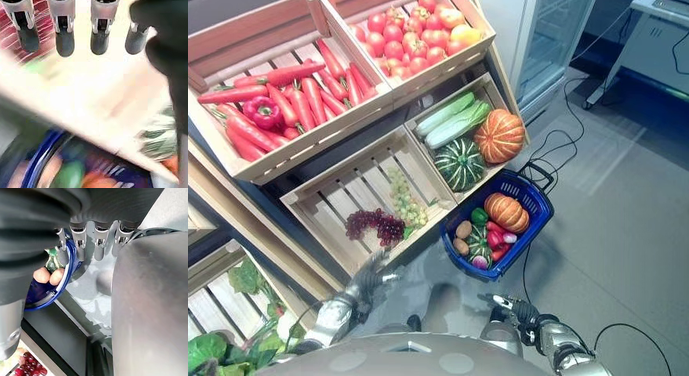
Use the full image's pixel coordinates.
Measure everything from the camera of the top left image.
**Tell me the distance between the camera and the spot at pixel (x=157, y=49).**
6.3 cm

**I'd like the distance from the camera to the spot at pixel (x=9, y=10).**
13.1 cm

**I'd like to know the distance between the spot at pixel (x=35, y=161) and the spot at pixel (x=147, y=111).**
23.4 cm

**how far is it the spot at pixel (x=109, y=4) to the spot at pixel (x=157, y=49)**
8.8 cm

